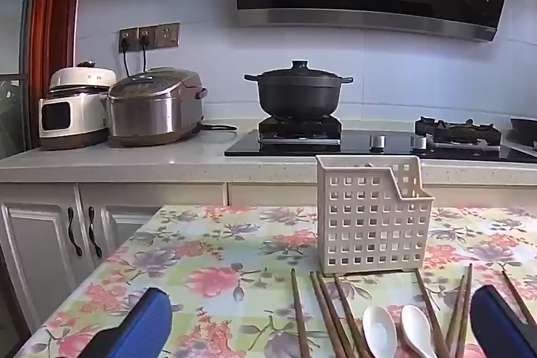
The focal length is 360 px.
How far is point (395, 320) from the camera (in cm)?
37.7
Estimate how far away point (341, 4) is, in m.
1.064
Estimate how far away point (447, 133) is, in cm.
94.3
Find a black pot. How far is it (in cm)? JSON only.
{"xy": [304, 93], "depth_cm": 89.9}
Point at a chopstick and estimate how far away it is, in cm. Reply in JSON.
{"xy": [346, 307], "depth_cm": 39.9}
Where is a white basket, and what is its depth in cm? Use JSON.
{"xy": [373, 201], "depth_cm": 44.8}
